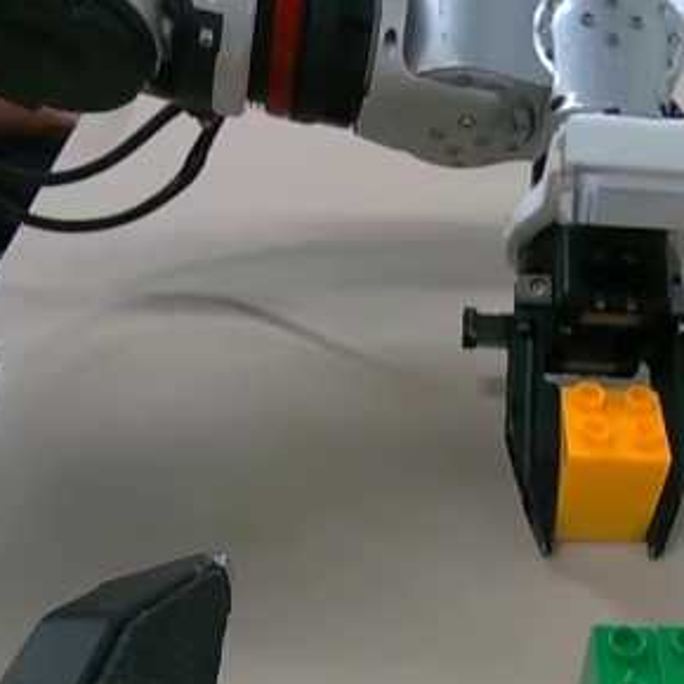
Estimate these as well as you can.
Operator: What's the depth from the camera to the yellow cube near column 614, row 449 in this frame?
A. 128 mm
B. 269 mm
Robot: B
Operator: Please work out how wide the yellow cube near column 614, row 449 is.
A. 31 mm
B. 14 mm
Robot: A
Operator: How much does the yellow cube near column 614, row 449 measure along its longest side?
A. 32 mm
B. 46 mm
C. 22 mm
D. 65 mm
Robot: B
